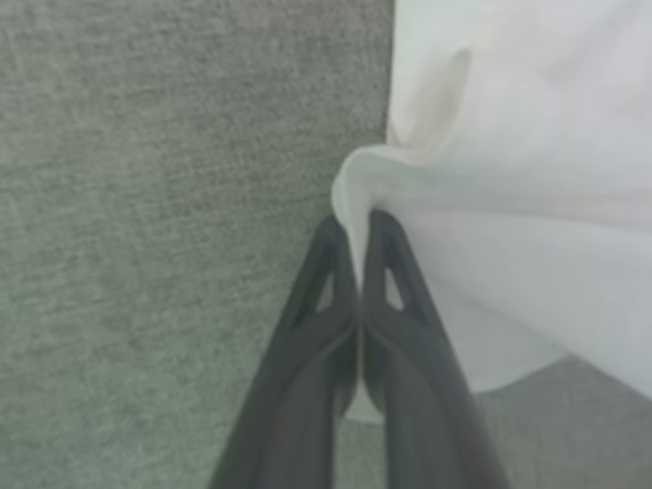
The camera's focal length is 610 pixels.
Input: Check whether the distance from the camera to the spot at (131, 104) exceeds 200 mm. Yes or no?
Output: no
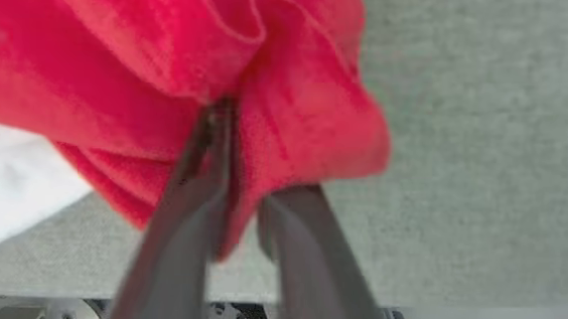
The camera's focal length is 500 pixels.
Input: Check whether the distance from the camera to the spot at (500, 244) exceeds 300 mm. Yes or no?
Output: no
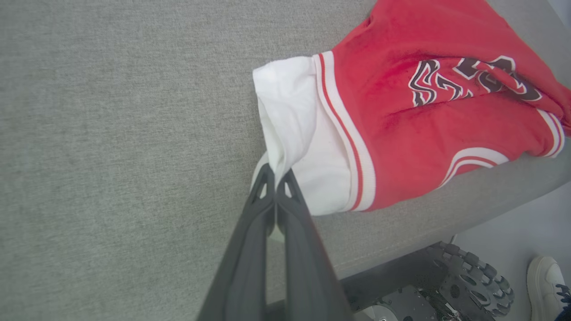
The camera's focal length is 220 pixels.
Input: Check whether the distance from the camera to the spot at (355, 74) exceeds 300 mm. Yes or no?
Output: no
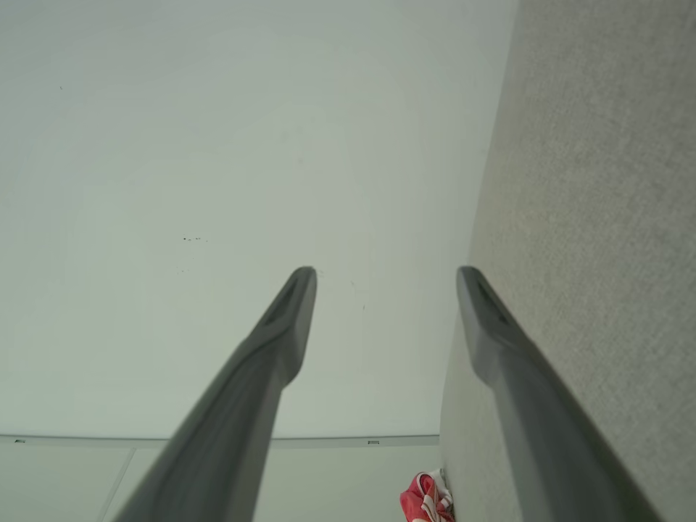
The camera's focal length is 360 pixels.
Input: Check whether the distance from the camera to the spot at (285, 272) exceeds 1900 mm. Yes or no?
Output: no
